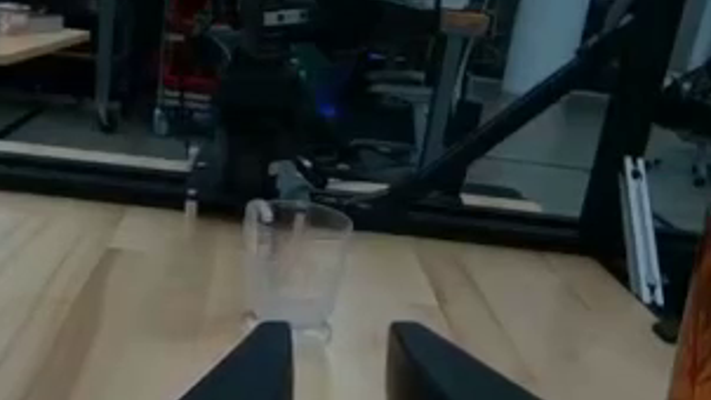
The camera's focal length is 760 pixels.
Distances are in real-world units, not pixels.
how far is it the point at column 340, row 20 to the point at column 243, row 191 23.0 cm.
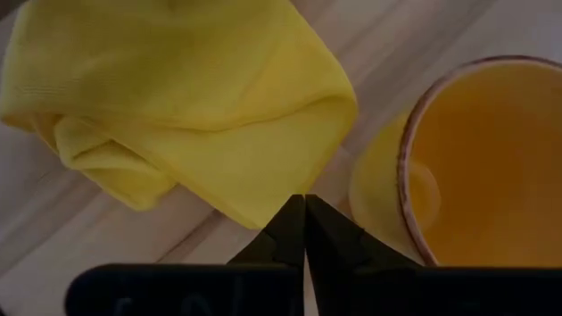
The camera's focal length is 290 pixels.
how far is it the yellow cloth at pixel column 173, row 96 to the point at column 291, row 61 7.5 cm.
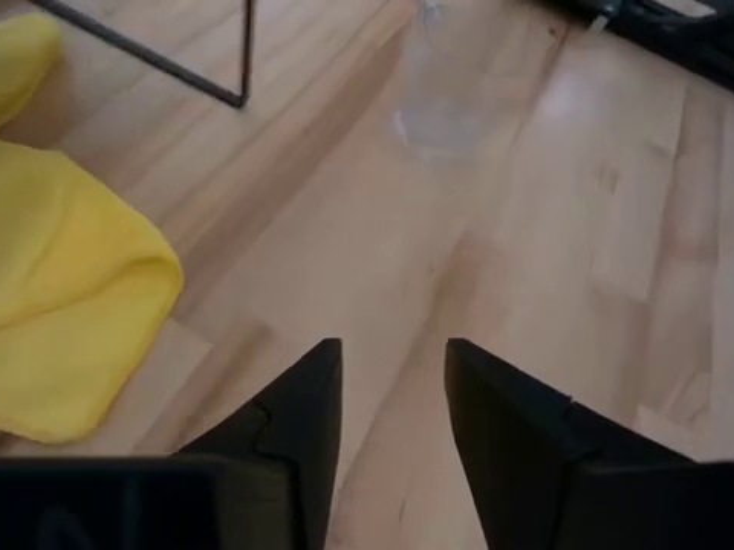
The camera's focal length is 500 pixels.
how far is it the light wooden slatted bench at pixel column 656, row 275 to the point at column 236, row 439 38.3 cm.
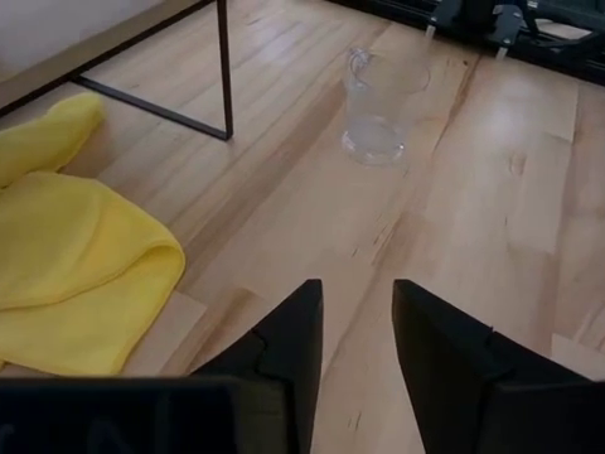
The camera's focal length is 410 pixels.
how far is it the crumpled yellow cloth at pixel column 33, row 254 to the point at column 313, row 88 33.1 cm.
